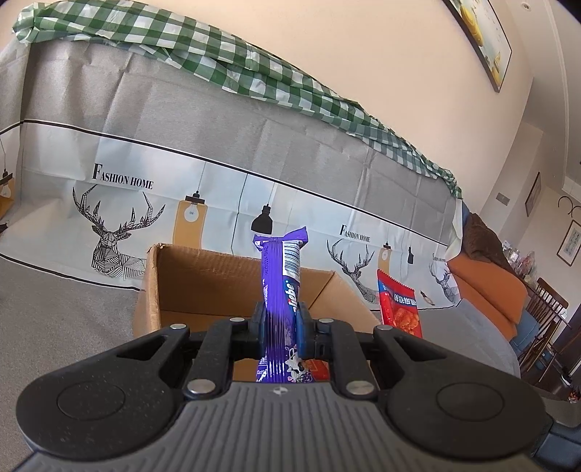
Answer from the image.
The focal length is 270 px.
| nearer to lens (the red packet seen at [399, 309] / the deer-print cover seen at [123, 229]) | the red packet |
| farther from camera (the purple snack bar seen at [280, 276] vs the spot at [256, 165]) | the spot at [256, 165] |
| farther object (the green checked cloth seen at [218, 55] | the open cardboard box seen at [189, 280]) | the green checked cloth |
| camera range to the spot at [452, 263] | 1115 mm |
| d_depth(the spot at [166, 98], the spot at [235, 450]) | 383 mm |
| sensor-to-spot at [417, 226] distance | 941 mm |
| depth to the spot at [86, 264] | 340 mm |
